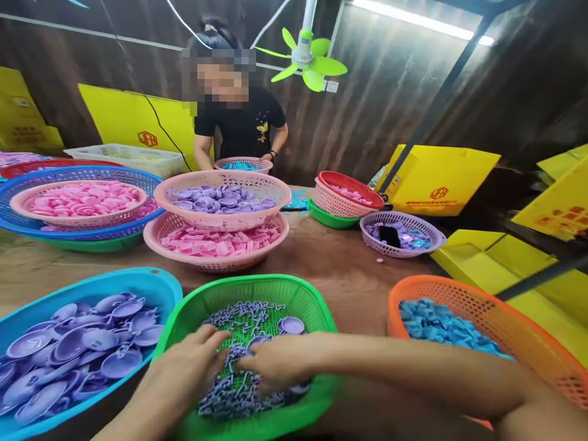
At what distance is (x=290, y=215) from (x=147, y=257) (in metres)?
0.556

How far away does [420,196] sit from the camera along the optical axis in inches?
62.89

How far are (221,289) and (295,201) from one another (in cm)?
71.8

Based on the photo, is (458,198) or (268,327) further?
(458,198)

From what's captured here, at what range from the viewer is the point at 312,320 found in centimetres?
40.6

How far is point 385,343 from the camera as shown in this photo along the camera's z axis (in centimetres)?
25.0

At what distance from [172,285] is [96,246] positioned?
0.319m

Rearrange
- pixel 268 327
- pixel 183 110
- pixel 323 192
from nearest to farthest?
1. pixel 268 327
2. pixel 323 192
3. pixel 183 110

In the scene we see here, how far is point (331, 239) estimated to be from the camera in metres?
0.772

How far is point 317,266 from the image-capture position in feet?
2.061

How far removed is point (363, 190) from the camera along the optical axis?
2.958ft

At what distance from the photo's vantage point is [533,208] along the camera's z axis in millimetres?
961

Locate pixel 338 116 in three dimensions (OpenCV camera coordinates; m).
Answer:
(0.424, -1.309, 1.756)

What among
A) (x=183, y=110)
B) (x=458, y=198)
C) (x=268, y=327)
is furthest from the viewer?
(x=458, y=198)

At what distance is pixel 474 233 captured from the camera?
113.0cm

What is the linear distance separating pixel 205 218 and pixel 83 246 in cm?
35.0

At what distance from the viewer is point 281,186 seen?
0.598 metres

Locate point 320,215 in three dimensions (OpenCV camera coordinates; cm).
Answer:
(11.7, -3.2, 82.6)

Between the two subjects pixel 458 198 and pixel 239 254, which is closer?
pixel 239 254

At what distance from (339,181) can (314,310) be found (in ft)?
2.338

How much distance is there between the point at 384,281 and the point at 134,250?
74.8cm

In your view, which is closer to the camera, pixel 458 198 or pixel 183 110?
pixel 183 110

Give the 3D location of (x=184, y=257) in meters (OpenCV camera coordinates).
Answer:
(-0.239, 0.108, 0.446)
